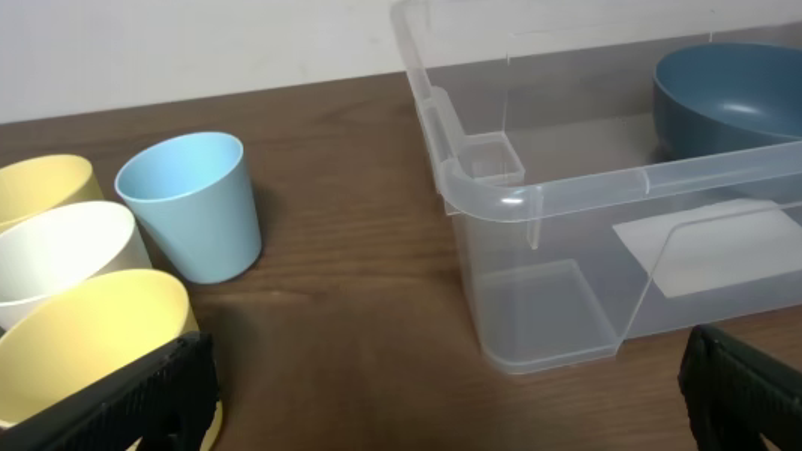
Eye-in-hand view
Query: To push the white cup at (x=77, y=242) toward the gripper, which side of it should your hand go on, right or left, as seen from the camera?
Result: Left.
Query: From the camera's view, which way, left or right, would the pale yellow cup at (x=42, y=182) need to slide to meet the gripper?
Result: Right.
